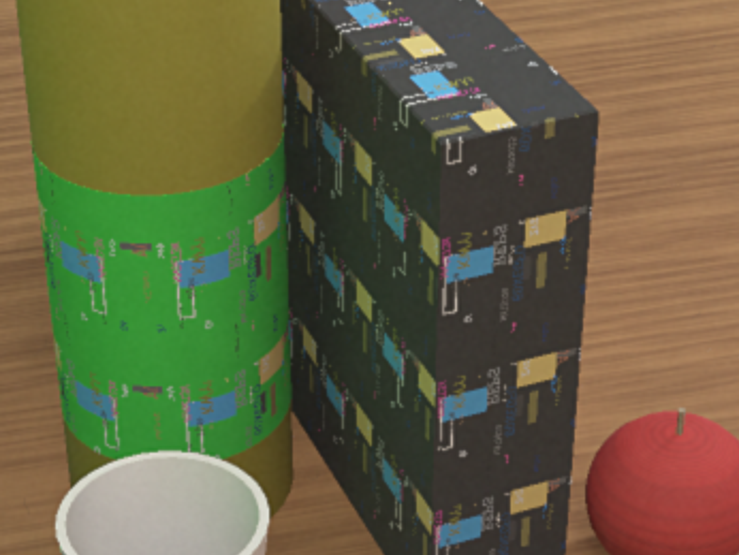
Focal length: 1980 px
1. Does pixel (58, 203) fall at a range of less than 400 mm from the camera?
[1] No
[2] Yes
[1]
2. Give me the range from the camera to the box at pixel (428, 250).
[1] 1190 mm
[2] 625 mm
[2]
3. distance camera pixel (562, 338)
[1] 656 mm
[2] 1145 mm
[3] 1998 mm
[1]
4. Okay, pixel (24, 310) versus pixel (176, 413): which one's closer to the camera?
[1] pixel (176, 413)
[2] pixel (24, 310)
[1]
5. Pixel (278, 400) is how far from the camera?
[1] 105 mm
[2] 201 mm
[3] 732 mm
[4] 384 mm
[3]
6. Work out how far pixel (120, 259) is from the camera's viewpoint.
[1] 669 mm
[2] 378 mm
[1]
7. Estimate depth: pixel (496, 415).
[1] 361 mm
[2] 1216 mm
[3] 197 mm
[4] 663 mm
[4]
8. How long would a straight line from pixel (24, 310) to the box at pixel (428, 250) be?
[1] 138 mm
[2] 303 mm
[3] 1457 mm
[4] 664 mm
[2]
